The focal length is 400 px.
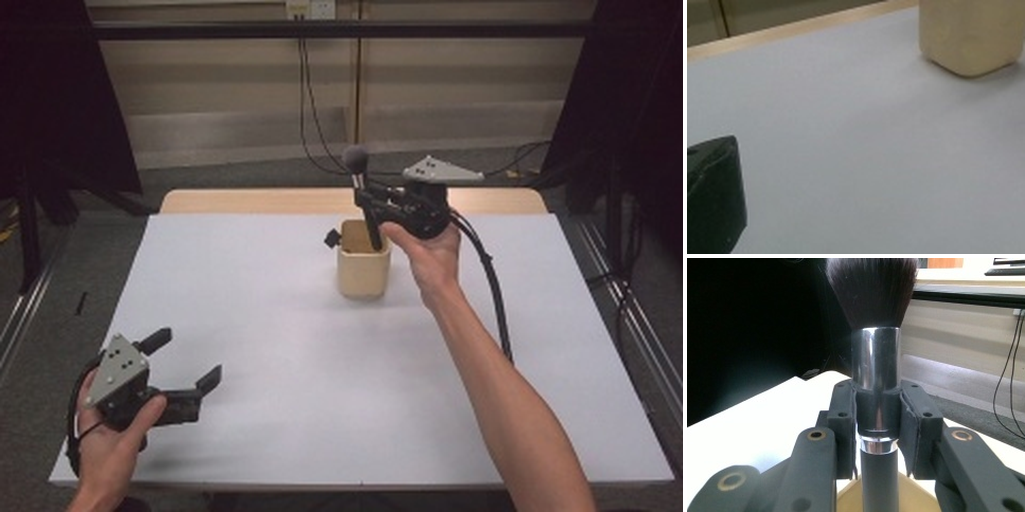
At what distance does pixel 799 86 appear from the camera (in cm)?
36.0

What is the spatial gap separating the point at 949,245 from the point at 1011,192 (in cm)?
5.8

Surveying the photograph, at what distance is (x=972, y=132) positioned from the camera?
28.8cm

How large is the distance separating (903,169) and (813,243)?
0.257 feet

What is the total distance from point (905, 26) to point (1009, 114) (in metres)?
0.206

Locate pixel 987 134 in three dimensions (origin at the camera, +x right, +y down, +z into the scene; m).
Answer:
(0.097, 0.005, 0.285)

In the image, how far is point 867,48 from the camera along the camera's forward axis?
420mm

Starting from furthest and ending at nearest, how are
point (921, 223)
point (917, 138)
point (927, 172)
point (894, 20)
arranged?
point (894, 20) > point (917, 138) > point (927, 172) > point (921, 223)

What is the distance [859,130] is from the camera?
29.8cm

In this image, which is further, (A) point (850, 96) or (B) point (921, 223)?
(A) point (850, 96)

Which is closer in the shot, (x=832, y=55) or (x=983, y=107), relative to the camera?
(x=983, y=107)

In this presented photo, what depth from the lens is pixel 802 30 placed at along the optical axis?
20.95 inches

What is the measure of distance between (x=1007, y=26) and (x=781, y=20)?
1.404 metres

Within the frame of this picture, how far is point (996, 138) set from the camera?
28.1 cm

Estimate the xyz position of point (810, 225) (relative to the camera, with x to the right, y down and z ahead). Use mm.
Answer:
(-25, 55, 226)

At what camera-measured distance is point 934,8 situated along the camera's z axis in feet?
1.126

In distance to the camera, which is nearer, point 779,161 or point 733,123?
point 779,161

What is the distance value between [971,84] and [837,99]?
0.119 m

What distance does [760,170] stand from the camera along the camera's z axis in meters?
0.267

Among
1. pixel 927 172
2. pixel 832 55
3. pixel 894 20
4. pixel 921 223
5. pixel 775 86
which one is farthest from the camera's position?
pixel 894 20

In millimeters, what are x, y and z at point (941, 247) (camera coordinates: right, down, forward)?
(46, 64, 206)

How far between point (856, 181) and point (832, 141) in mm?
47

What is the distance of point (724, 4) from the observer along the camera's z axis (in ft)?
4.841
